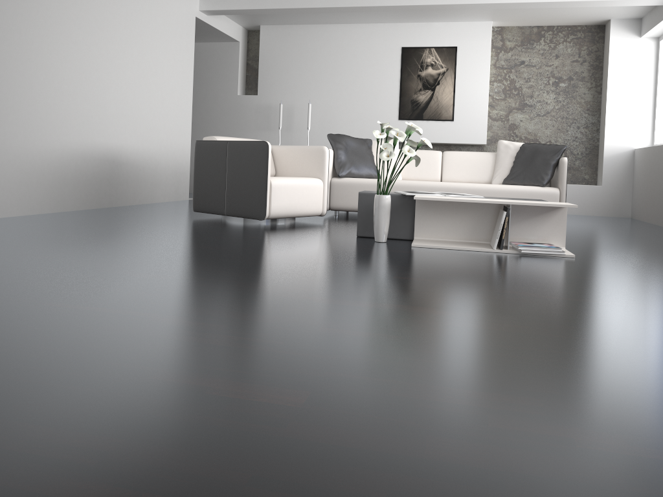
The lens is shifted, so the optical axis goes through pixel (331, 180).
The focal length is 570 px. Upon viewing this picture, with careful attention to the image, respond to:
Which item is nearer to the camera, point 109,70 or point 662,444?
point 662,444

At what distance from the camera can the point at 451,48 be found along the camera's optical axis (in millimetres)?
7674

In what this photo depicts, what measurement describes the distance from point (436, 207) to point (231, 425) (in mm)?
2940

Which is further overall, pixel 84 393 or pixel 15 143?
pixel 15 143

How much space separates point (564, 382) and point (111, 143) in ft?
16.4

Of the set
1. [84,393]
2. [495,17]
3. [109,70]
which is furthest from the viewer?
[495,17]

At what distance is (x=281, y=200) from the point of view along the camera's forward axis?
176 inches

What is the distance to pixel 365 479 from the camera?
0.88m

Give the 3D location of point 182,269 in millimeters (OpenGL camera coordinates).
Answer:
(-656, -395, -2517)

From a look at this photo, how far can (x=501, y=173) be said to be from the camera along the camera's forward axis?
225 inches

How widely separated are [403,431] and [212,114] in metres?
7.83

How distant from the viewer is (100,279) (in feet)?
7.36

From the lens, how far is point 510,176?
555 centimetres

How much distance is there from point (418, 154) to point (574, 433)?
5024 millimetres

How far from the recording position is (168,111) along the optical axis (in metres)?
6.50

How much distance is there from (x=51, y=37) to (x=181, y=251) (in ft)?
8.81

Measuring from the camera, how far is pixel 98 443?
0.95 meters

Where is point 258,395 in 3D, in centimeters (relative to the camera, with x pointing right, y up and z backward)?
(-15, -45, -118)

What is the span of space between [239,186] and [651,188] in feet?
15.6

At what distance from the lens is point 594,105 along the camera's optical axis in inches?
296

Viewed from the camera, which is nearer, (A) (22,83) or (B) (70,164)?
(A) (22,83)

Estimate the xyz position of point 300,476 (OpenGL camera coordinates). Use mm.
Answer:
(-47, -458, -880)

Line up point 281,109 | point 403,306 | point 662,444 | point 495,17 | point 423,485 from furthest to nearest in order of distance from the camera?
point 281,109
point 495,17
point 403,306
point 662,444
point 423,485
